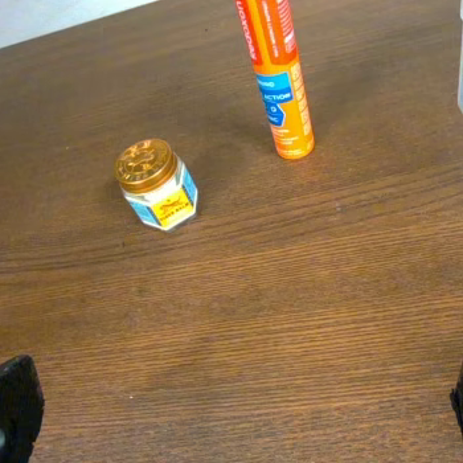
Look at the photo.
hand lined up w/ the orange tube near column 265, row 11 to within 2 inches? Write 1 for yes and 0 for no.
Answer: 0
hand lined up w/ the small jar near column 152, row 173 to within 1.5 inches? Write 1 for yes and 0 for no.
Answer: 0
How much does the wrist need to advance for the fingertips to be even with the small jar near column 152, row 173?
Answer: 17.8 centimeters.
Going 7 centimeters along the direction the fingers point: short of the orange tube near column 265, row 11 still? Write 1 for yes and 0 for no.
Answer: 1
